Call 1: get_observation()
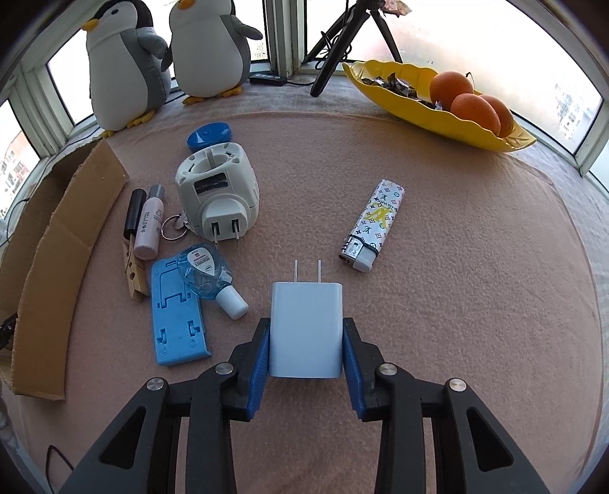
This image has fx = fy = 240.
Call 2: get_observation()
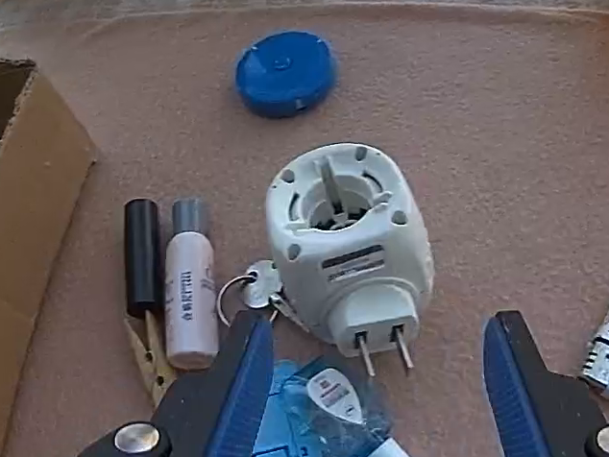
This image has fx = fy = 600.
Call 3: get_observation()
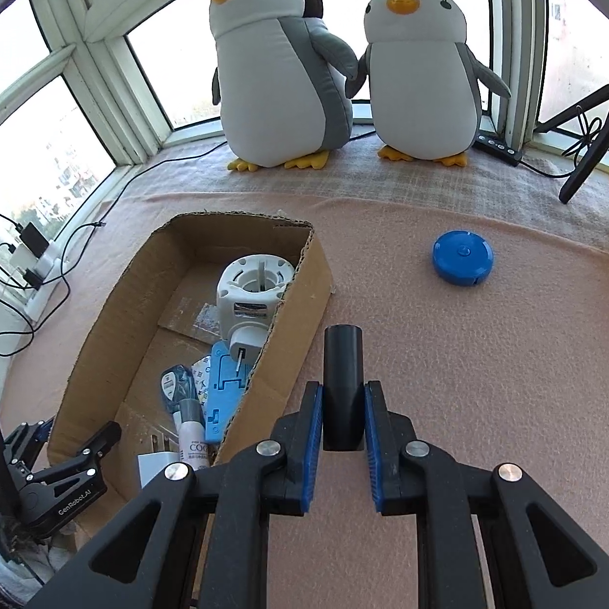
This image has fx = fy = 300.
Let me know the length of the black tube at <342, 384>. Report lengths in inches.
2.0 inches
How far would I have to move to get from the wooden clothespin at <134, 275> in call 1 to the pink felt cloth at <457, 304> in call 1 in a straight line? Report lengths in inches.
9.1 inches
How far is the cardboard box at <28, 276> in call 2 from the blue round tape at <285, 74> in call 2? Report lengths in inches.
6.0 inches
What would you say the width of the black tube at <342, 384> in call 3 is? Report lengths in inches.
0.7 inches
